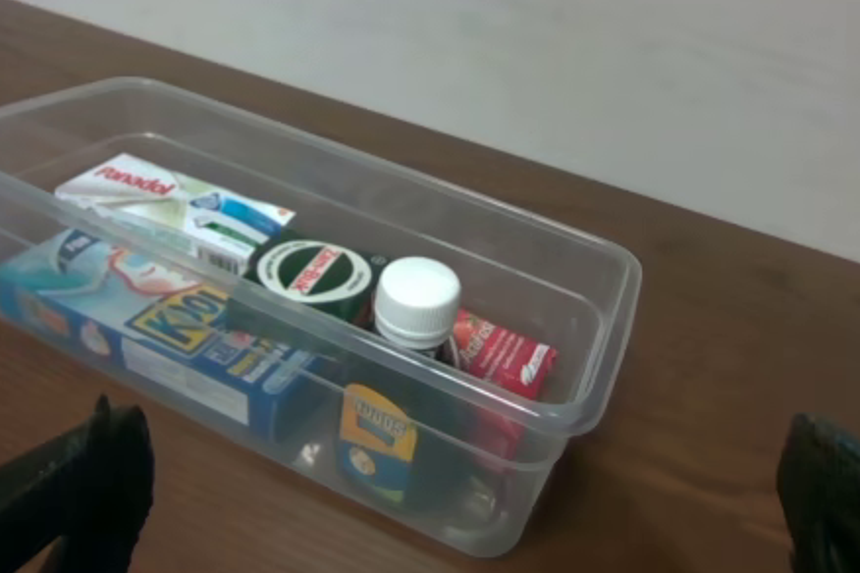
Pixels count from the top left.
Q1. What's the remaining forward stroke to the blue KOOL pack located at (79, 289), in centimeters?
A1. approx. 18.0 cm

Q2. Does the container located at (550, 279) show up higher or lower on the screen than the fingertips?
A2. higher

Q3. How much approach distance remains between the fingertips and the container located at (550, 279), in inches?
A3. approx. 8.5 in

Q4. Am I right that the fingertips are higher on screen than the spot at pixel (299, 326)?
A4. no

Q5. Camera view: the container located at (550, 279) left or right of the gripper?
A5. right

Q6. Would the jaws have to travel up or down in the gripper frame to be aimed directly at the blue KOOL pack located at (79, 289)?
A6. down

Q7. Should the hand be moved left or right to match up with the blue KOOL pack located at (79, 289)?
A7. left

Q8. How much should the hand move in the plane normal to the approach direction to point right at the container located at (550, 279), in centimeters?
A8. right 4.3 cm, down 8.9 cm

